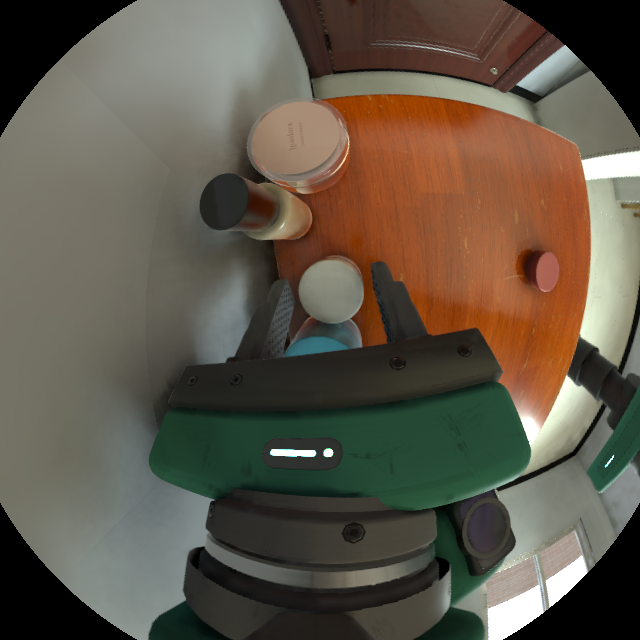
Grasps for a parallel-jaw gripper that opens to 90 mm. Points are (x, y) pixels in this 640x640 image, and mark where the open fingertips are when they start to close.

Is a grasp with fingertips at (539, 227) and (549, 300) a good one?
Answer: Yes

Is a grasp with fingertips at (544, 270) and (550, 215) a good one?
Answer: No

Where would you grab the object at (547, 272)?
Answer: [[534, 297], [542, 240]]

